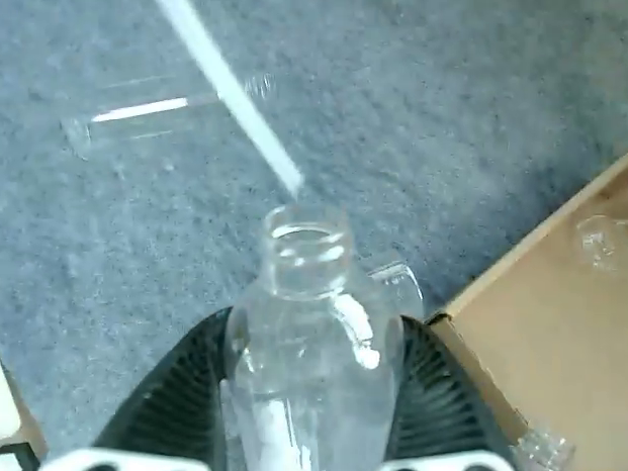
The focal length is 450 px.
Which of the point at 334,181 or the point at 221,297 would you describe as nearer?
the point at 221,297

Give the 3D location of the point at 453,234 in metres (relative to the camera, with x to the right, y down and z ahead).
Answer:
(0.080, 0.000, 0.258)

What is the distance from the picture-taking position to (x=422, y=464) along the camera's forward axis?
0.247ft

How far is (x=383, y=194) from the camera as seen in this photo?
264 millimetres

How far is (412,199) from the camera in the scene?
0.264 metres

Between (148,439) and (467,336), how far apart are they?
193mm

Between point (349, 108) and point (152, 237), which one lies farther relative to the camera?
point (349, 108)

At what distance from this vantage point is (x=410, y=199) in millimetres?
264

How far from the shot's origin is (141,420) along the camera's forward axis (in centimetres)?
8.2

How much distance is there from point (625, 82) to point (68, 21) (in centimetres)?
36.7

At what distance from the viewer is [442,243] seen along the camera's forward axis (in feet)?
0.839

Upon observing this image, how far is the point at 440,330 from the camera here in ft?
0.690

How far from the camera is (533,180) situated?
0.898 feet

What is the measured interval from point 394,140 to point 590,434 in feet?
0.618

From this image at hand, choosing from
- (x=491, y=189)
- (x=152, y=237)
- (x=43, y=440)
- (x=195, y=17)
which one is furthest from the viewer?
(x=195, y=17)

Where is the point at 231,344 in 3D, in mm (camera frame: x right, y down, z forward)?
(-19, 25, 106)

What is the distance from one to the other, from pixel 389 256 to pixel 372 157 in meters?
0.062
